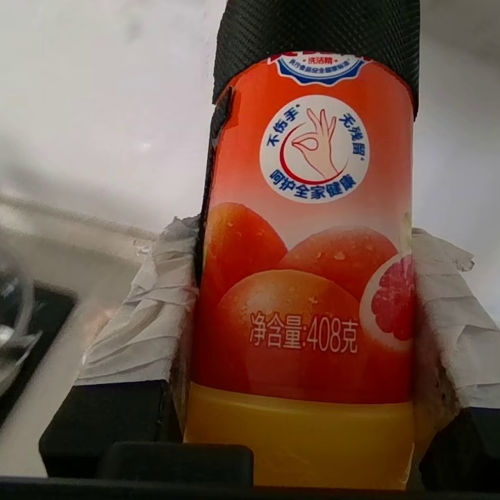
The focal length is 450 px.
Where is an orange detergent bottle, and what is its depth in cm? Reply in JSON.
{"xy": [301, 393], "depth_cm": 9.7}
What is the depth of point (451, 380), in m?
0.090
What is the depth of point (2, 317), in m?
0.367
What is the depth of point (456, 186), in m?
0.340
